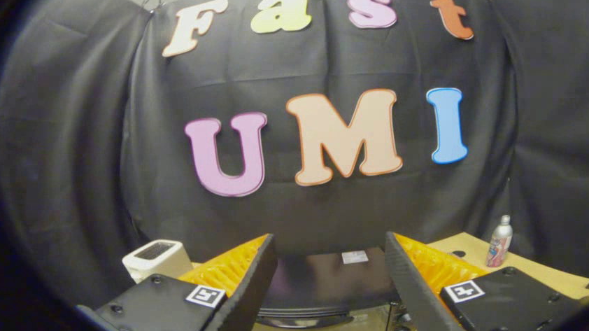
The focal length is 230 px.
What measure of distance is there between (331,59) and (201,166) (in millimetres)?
620

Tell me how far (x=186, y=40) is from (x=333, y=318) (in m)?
1.10

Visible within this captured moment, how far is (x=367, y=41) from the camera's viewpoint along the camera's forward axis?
26.78 inches

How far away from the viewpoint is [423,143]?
2.292 feet

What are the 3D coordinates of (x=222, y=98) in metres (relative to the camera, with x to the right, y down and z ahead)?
(-0.259, -0.260, 0.745)

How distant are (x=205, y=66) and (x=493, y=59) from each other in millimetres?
1236

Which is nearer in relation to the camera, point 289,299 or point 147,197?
point 289,299

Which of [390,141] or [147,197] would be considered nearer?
[390,141]

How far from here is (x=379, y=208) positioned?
73.0 centimetres

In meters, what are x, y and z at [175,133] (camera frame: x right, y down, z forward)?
(-0.452, -0.125, 0.776)

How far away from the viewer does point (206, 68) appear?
0.75 metres

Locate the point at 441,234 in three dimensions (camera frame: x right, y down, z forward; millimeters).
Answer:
(547, 323, 719)

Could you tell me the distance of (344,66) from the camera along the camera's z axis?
27.36 inches

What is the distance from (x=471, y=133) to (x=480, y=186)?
0.25 meters

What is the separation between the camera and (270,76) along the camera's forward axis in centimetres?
72.1

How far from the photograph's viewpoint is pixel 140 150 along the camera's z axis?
0.79 m

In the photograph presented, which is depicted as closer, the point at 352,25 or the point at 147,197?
the point at 352,25

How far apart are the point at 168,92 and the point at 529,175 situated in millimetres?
1567

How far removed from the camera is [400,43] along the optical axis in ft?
2.19

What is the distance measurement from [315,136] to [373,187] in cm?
27.2

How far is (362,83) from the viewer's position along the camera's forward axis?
69.4 centimetres
